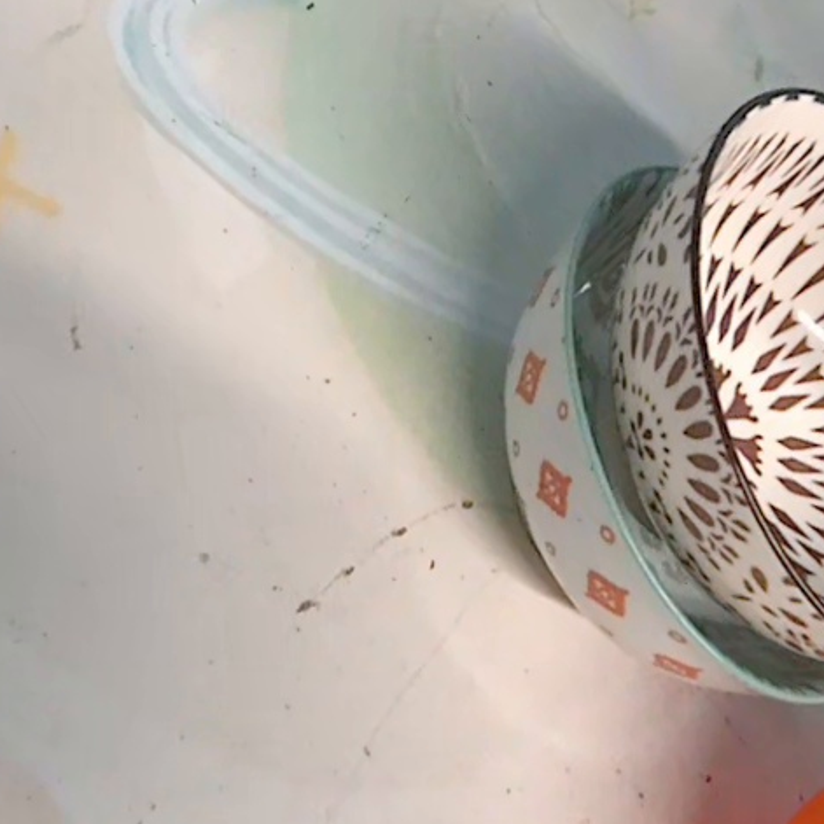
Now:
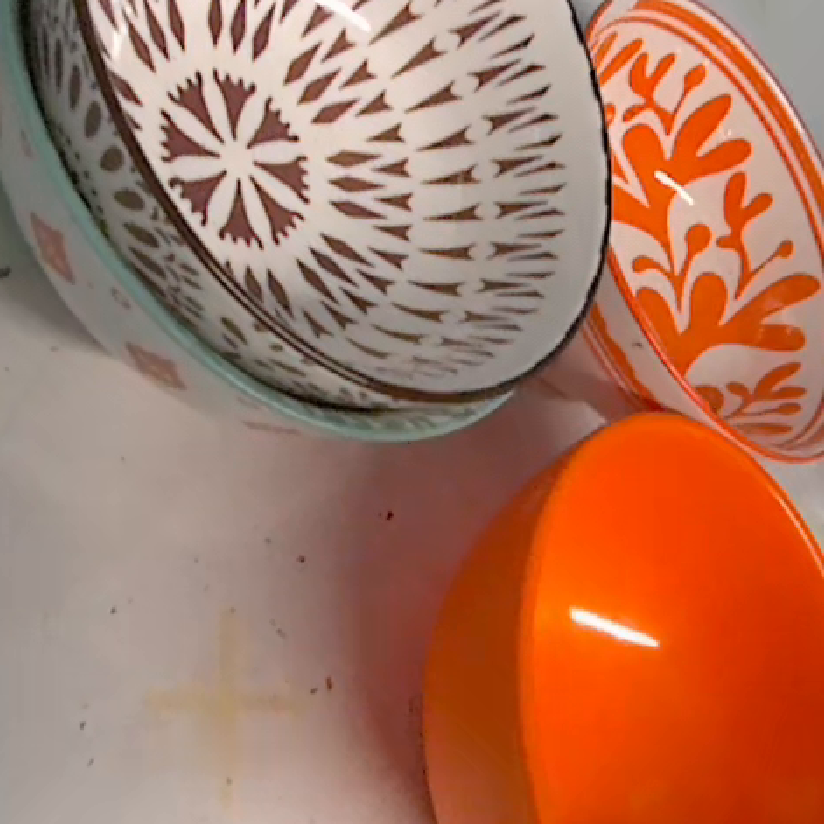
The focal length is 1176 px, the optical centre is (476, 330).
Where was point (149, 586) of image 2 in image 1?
[533, 782]
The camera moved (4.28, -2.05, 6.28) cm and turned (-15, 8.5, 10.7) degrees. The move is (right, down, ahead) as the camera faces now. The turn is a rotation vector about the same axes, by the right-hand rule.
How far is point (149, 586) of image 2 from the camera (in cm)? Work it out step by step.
Match in image 1: (533, 782)
Lens distortion: small, but non-square pixels can throw off triangulation
Depth ≈ 21.6 cm
